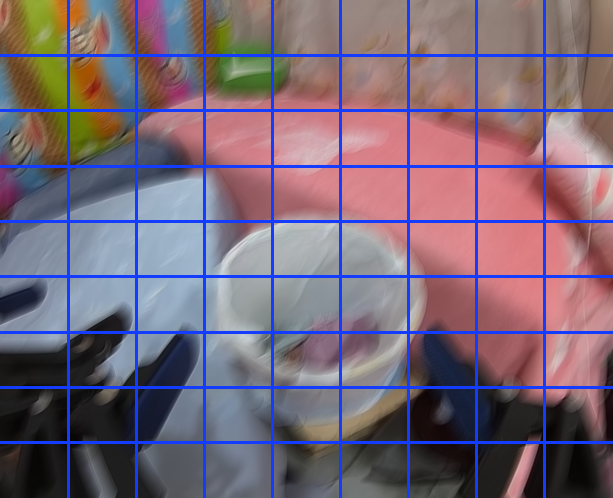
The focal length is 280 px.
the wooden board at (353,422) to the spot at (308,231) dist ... 331 millimeters
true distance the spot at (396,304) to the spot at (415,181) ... 234 millimeters
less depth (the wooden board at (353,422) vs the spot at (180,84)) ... The wooden board at (353,422)
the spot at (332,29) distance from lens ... 853 millimeters
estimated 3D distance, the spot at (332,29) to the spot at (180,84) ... 720 millimeters
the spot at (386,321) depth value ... 369 millimeters
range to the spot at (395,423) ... 795 millimeters
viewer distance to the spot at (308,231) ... 415 millimeters
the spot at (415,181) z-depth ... 460 millimeters
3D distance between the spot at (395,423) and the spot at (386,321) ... 687 millimeters
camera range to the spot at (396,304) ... 352 millimeters
